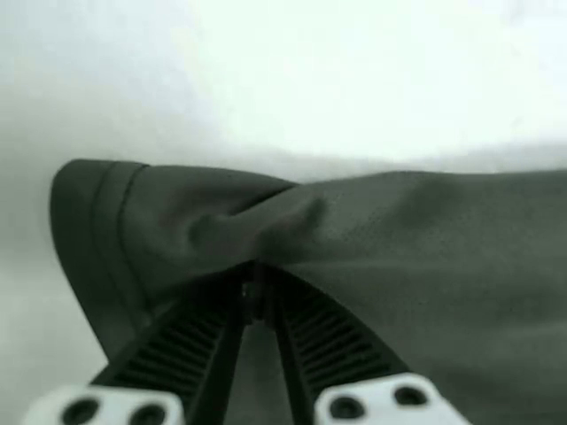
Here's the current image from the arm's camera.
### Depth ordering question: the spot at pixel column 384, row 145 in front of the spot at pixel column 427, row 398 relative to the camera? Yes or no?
No.

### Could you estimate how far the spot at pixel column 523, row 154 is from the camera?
0.127 m.

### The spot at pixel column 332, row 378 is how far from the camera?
0.081 m.

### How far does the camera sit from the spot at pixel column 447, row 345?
0.138 m.

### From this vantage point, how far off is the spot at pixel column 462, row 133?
0.124 m.

